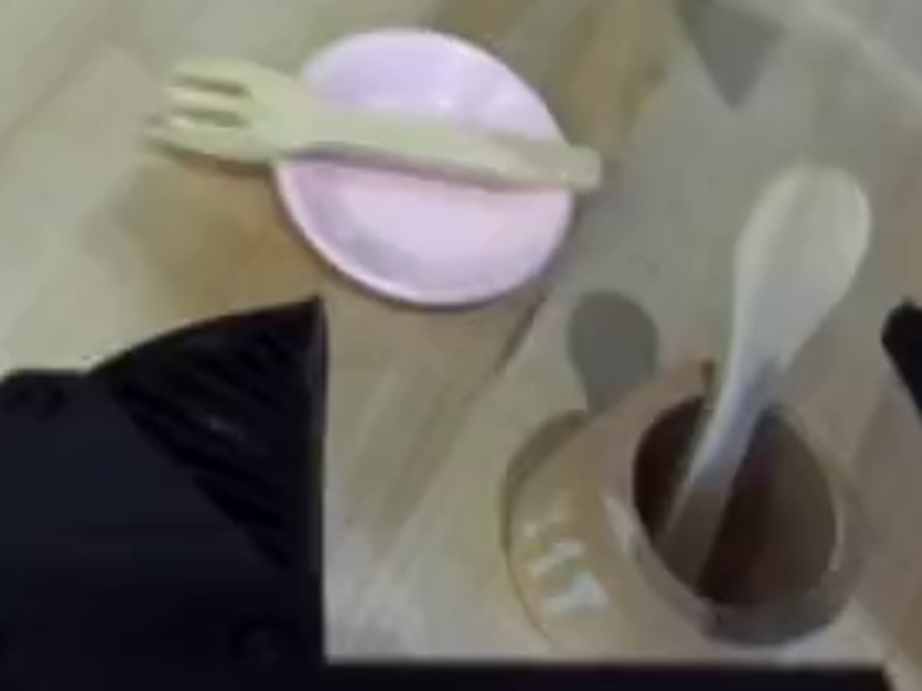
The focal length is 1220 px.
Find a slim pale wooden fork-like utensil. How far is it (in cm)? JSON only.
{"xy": [373, 135], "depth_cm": 31.0}
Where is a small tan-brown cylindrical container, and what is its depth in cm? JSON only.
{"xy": [682, 535], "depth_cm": 24.8}
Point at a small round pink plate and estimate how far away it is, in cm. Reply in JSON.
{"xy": [427, 219], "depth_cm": 31.8}
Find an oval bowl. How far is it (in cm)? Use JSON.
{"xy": [762, 316], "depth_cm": 23.7}
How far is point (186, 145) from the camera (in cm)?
30.7
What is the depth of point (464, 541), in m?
0.290
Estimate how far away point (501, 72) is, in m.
0.334
